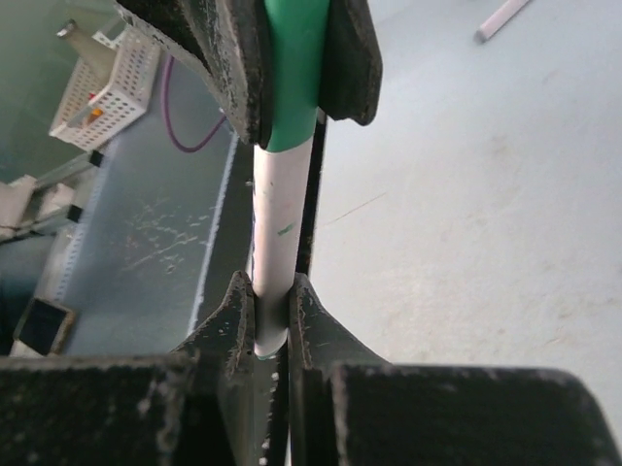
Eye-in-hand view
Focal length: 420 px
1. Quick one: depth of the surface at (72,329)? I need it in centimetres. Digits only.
59.1
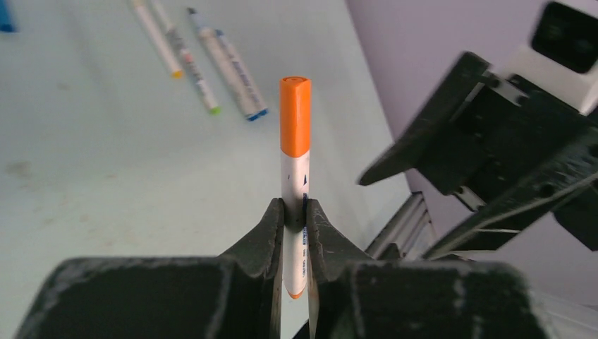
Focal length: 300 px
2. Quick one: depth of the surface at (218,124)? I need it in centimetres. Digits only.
33.6
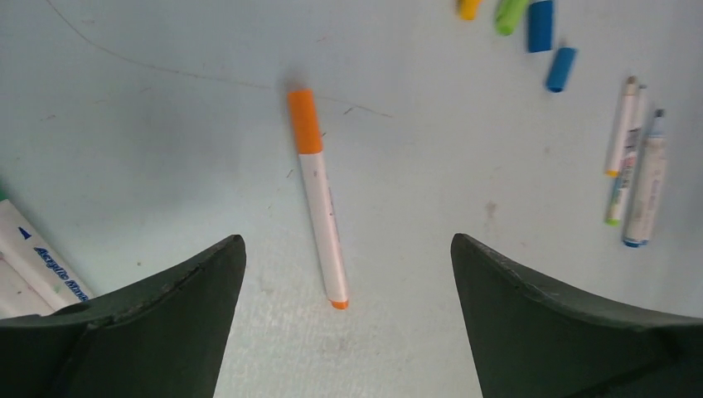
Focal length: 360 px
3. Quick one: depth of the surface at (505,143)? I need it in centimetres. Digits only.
25.6
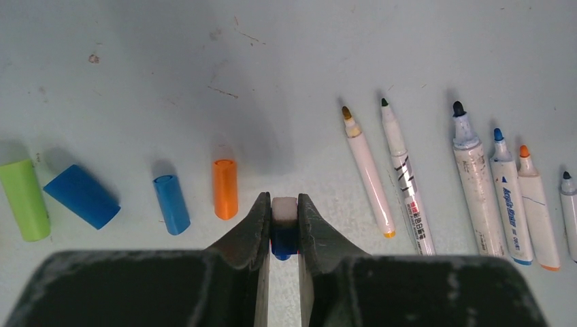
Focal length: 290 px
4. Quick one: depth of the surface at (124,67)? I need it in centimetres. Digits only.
13.1
